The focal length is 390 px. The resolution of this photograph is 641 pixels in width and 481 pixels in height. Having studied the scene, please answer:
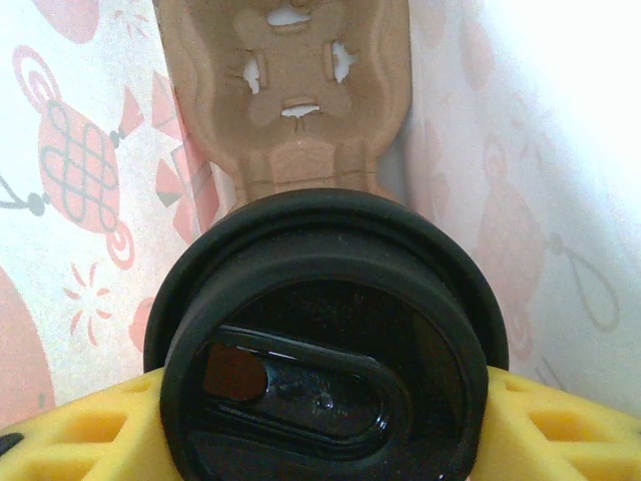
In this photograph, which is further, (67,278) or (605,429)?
(67,278)

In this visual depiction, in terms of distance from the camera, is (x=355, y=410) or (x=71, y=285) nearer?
(x=355, y=410)

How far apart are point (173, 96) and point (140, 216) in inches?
2.69

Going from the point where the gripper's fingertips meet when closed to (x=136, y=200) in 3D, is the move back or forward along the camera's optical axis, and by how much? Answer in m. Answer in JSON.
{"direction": "forward", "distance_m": 0.055}

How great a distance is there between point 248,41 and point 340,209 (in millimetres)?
167

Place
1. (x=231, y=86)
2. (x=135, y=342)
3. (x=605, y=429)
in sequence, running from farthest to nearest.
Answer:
(x=231, y=86) → (x=135, y=342) → (x=605, y=429)

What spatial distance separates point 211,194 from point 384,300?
0.17 m

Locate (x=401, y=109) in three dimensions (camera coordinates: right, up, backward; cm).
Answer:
(4.4, 7.5, -21.9)

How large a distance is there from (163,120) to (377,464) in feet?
0.52

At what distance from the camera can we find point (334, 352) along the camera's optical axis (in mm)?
76

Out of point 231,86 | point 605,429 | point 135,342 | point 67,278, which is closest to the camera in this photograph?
point 605,429

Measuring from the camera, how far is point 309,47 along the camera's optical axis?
212mm

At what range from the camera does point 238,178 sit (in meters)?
0.23

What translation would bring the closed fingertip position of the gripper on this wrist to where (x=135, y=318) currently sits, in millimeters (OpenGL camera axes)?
(-68, 8, -47)

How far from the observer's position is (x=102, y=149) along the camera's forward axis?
130 mm

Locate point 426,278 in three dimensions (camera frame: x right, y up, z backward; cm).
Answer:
(2.0, -0.7, -7.6)

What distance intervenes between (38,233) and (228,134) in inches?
5.12

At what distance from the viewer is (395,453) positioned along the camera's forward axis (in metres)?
0.08

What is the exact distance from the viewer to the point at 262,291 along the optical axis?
0.07 m

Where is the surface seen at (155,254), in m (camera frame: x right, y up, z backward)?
(-0.067, -0.004, -0.158)

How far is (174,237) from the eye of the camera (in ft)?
0.58

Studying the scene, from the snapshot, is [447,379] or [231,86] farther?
[231,86]

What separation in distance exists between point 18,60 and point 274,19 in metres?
0.14

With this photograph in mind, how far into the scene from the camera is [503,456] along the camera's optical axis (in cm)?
7.6

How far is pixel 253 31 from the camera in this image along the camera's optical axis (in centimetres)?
20.7

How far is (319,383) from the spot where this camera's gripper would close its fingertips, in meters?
0.01

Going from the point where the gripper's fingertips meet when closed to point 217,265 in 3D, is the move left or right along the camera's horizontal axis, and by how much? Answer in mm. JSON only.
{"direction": "left", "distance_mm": 24}
